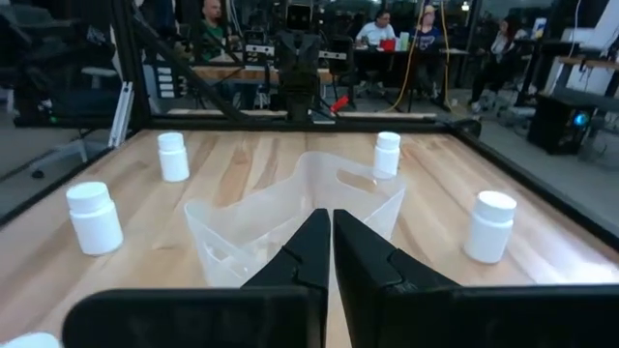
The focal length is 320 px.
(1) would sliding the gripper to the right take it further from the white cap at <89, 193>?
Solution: Yep.
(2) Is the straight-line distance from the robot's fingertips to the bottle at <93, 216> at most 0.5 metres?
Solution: Yep.
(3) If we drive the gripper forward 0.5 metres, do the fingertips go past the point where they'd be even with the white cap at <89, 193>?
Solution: Yep.
